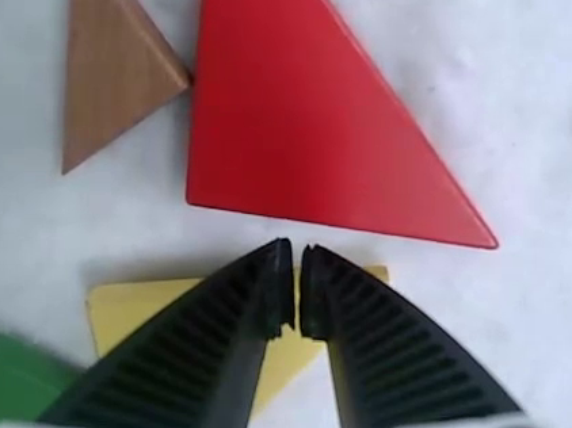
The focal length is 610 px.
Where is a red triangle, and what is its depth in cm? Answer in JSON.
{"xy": [292, 117], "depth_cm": 11.9}
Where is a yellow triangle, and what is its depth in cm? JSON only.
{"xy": [130, 313], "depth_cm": 13.6}
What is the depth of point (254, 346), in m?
0.11
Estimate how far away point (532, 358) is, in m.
0.14
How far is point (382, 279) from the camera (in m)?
0.13
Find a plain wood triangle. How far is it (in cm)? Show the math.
Position in the image: (109, 57)
Opposite edges: (67, 53), (180, 57)
Size in pixels = √((180 − 67)² + (57 − 53)²) = 113 px
Real size ≈ 2.1 cm
Distance = focal length × real size / size in pixels = 610 × 2.1 / 113 = 11.3 cm
